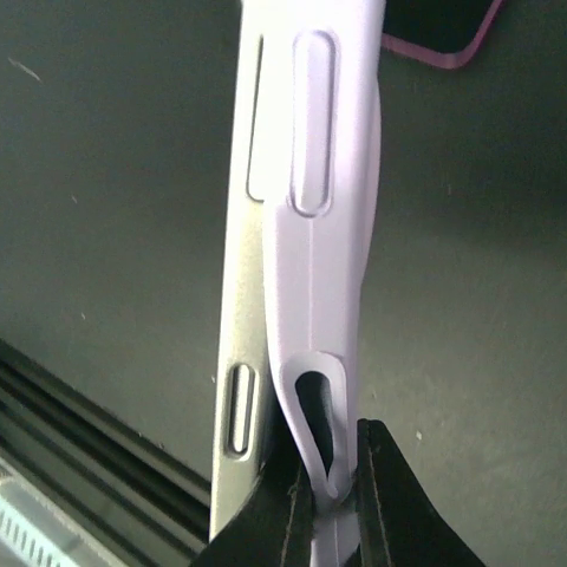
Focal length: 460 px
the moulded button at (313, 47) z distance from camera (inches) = 2.1
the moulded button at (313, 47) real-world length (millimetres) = 22
